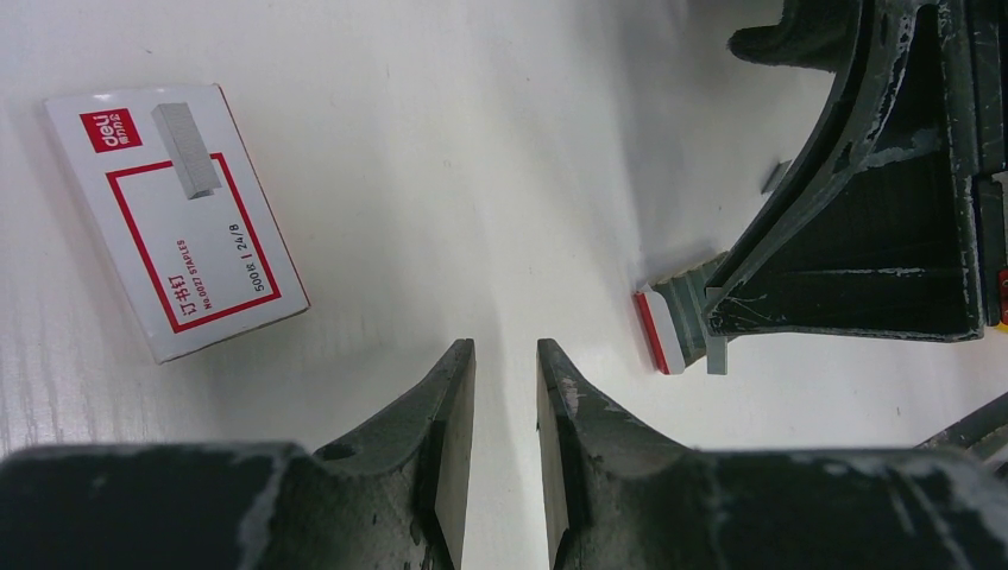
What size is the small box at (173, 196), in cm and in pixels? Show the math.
True span ≈ 6.8 cm
Edge pixels: (130, 91), (231, 335)
Span in the image = sqrt((231 - 130)^2 + (335 - 91)^2) = 264 px
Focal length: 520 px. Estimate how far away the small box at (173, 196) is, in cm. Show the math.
Depth = focal length * true span / span in the image = 520 * 6.8 / 264 = 13.4 cm
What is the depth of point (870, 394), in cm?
33.9
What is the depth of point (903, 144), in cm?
13.2
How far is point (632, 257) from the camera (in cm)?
23.6
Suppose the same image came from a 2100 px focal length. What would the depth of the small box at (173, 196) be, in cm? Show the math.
Depth = focal length * true span / span in the image = 2100 * 6.8 / 264 = 54.1 cm
